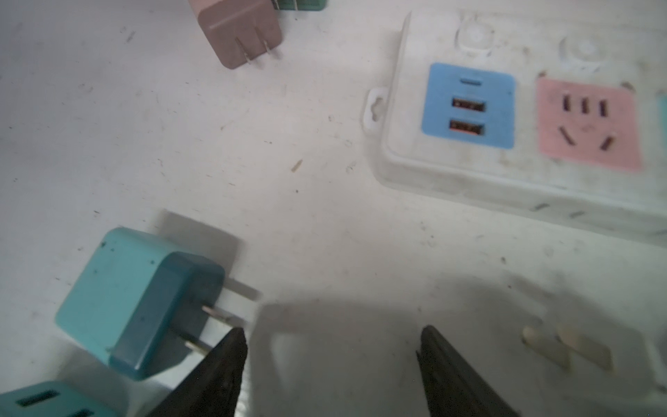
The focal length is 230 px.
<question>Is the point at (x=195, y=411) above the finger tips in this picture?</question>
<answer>no</answer>
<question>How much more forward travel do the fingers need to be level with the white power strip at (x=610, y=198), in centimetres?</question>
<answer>1.0 cm</answer>
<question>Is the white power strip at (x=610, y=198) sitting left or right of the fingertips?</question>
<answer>right</answer>
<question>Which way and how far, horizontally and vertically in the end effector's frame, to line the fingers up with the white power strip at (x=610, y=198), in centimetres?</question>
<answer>right: 9.7 cm, up: 5.3 cm</answer>
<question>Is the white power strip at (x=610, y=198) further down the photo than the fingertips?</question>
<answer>no</answer>
